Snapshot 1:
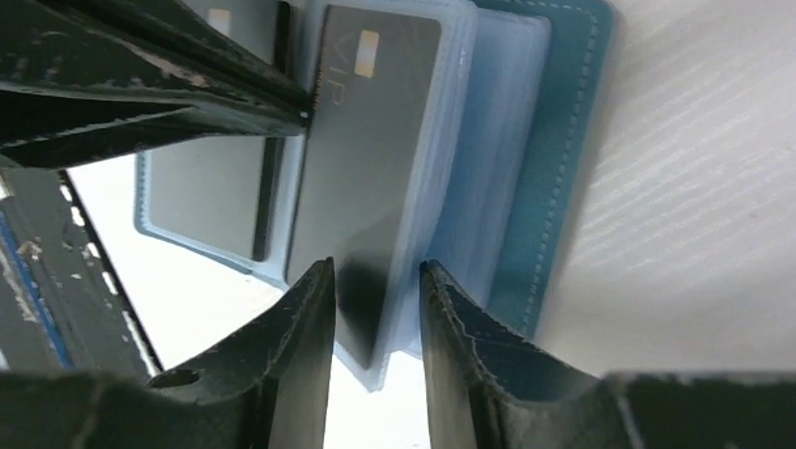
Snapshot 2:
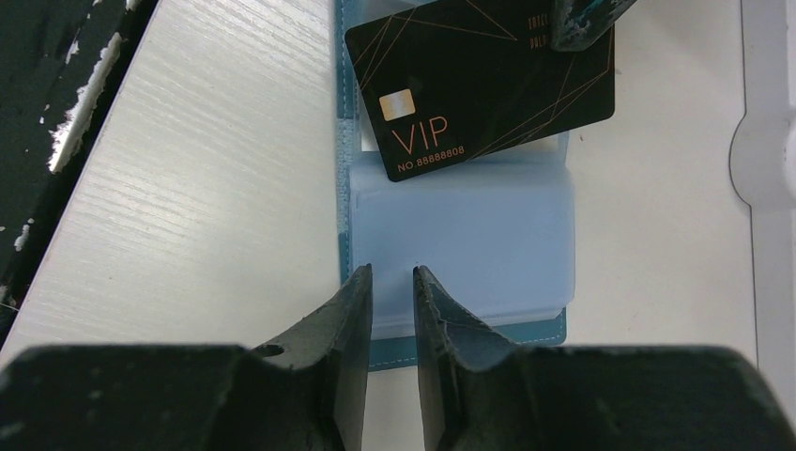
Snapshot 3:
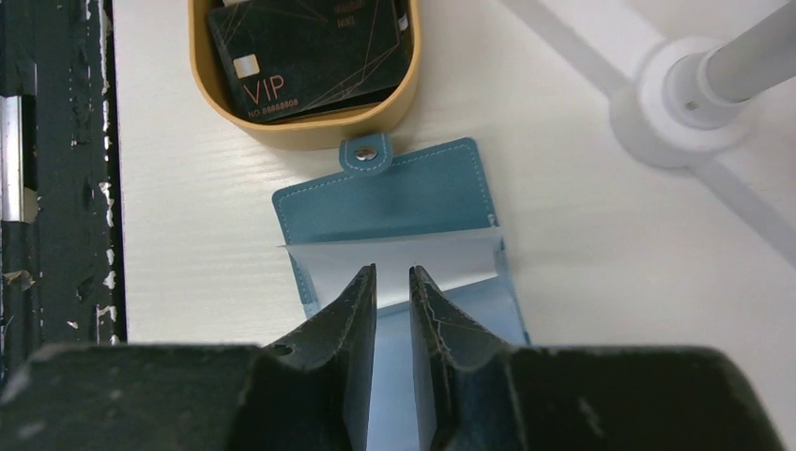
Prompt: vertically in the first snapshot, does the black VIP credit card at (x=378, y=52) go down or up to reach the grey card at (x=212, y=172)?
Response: down

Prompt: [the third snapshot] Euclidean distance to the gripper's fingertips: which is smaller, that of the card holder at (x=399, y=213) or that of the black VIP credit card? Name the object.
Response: the card holder

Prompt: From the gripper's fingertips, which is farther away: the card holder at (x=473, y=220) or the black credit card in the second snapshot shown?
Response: the black credit card

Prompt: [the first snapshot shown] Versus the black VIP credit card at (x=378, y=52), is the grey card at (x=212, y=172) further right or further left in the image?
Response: left

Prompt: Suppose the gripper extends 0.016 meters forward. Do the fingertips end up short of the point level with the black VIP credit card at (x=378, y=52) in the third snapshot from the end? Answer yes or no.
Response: yes

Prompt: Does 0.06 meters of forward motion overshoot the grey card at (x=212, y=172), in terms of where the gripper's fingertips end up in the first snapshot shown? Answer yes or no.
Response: yes

